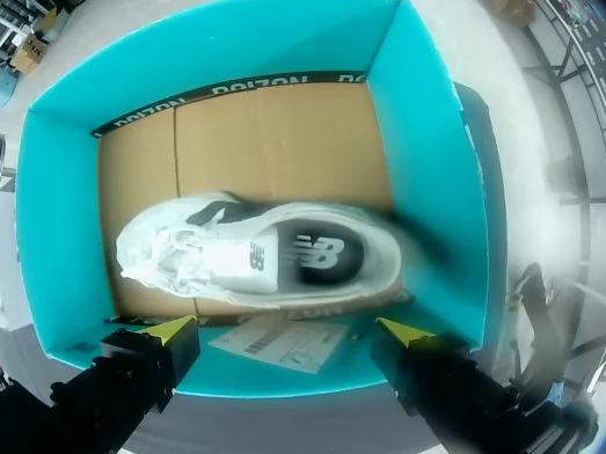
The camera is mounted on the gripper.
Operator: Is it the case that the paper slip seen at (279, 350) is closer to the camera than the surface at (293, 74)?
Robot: Yes
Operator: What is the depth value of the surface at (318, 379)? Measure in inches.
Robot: Roughly 5.4 in
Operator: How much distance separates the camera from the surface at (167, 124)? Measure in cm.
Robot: Roughly 26.4 cm
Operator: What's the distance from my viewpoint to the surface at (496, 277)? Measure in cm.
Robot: Roughly 28.8 cm
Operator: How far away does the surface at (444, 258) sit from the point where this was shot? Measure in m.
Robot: Roughly 0.181 m
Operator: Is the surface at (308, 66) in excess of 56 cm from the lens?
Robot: No
